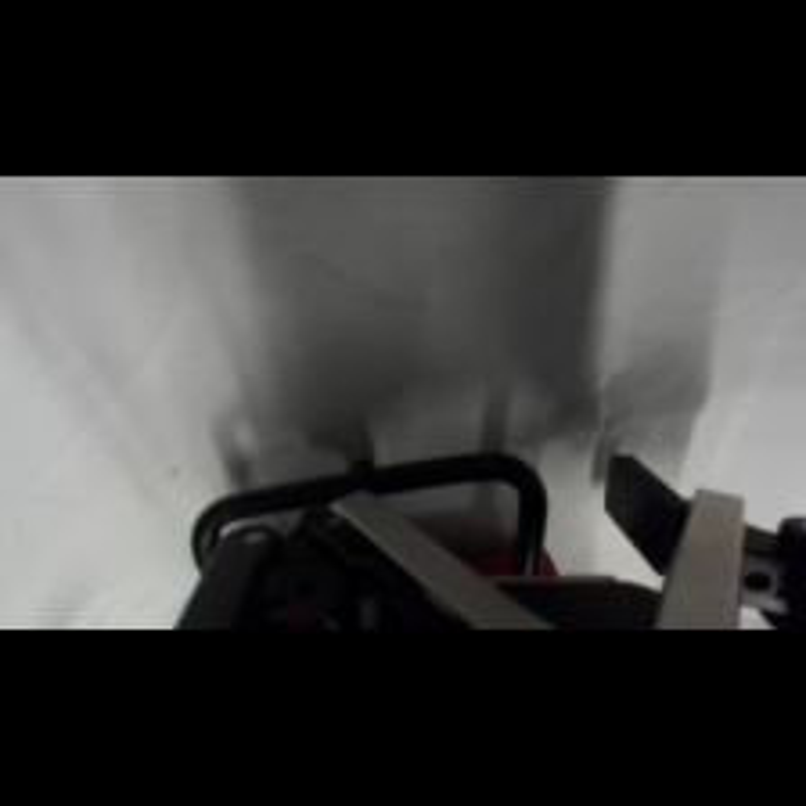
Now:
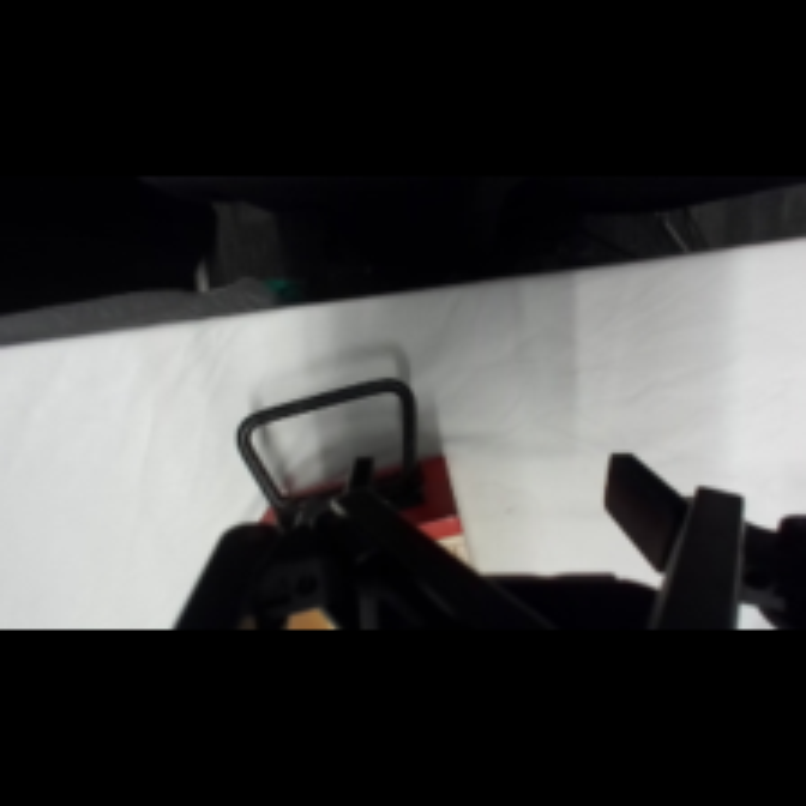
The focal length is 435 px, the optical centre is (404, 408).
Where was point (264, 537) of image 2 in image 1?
on the gripper
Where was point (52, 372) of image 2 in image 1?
out of view
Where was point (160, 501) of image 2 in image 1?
out of view
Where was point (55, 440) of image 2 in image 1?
out of view
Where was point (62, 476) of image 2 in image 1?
out of view
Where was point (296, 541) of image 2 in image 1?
on the gripper
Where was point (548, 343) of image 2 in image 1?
out of view
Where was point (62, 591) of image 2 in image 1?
out of view
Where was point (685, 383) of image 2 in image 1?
out of view
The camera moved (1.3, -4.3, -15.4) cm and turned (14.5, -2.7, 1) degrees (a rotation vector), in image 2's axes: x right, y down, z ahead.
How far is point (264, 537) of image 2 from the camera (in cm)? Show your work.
Same point in image 1: it moves with the camera, so can't triangulate
Estimated depth: about 9.9 cm
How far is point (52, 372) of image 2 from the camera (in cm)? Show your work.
Same point in image 1: out of view, so can't triangulate
Estimated depth: about 28.0 cm
